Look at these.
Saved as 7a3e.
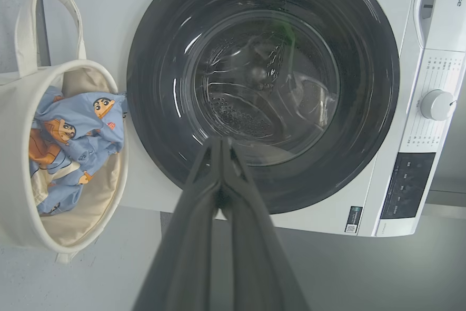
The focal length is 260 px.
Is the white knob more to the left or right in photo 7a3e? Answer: right
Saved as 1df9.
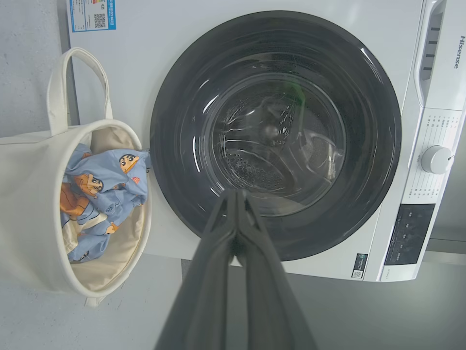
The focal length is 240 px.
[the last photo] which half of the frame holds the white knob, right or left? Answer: right
